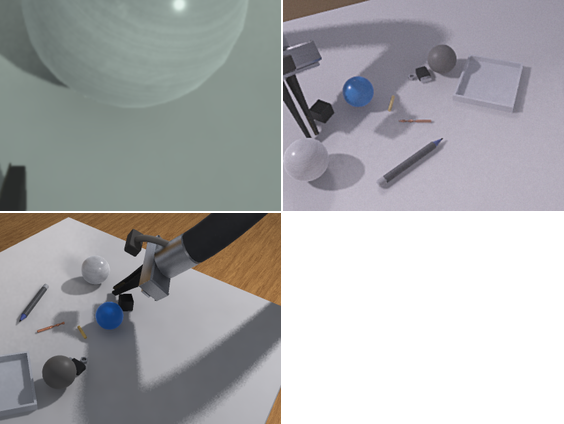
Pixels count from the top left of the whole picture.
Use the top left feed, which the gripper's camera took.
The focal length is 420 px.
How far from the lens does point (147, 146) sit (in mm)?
149

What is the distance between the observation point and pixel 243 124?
16.7 centimetres

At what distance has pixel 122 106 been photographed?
0.409 feet

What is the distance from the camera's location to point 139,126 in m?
0.15

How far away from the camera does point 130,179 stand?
0.14 m

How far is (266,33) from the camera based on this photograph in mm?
190

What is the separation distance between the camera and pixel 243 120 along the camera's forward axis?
16.8 cm

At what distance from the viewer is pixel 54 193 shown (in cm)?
13.2

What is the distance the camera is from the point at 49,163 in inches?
5.30
